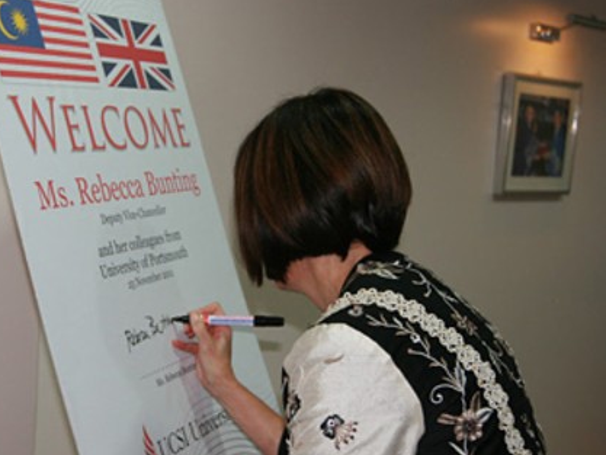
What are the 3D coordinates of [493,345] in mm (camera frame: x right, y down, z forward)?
(276, 172, 1273)

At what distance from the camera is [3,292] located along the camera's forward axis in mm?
1598

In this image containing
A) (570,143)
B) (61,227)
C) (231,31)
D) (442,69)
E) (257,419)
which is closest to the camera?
(61,227)

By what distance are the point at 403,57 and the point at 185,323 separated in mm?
1719

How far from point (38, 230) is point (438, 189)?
215 cm

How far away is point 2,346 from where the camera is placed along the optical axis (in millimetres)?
1600

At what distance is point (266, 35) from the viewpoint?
7.93ft

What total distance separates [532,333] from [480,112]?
1062 mm

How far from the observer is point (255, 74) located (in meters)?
2.39

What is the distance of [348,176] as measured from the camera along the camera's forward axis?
1307 mm

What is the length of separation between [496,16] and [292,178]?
7.86ft

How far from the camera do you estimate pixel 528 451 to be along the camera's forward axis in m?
1.21

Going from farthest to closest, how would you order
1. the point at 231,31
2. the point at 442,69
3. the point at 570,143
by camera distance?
the point at 570,143
the point at 442,69
the point at 231,31

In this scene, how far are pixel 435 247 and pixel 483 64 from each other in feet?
2.53

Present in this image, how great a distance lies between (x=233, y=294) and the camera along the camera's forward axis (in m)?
1.73

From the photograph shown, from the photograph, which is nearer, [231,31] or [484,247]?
[231,31]

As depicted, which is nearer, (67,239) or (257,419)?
(67,239)

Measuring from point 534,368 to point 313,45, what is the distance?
1.99m

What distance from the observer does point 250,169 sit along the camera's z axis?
1.37 metres

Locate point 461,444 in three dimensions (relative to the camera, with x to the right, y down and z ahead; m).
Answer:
(0.21, 0.29, 1.14)

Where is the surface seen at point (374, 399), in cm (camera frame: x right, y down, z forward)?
(9, 22, 109)

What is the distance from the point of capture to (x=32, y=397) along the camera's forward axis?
5.49 ft
